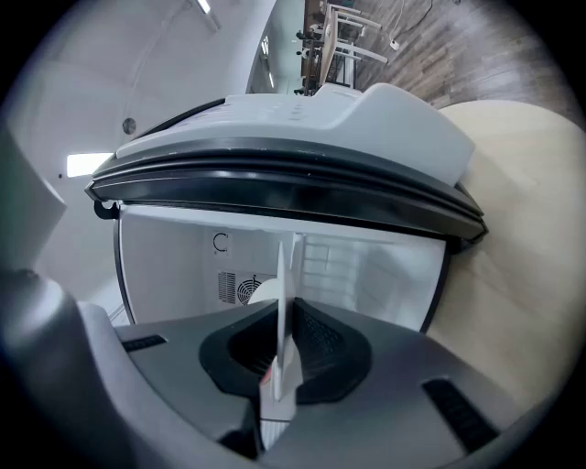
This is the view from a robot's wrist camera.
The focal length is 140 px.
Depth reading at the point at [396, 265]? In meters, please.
I'd say 0.192 meters.
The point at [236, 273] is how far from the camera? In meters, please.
The depth is 0.334 meters.
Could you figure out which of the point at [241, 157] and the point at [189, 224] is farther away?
Farther: the point at [189, 224]
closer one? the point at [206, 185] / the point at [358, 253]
the point at [206, 185]
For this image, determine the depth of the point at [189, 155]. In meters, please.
Looks like 0.065 meters.
